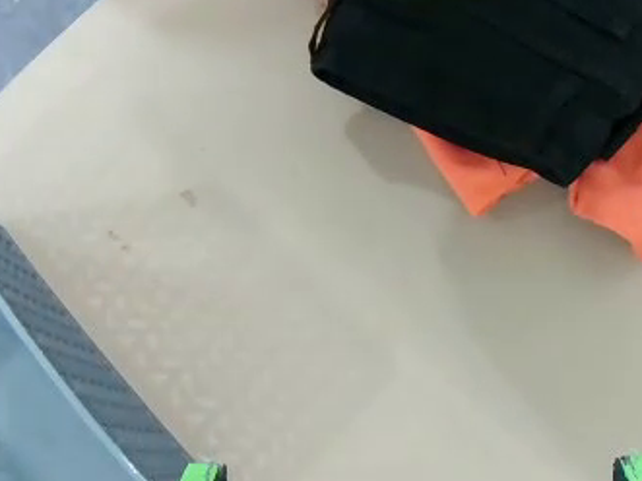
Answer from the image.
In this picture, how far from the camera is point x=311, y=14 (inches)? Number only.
19.6
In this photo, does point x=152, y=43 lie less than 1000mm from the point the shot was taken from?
yep
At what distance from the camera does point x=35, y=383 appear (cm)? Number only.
44.8
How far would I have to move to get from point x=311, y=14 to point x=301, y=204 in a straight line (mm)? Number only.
147
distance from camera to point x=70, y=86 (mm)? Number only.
511
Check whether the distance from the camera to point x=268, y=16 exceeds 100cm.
nope
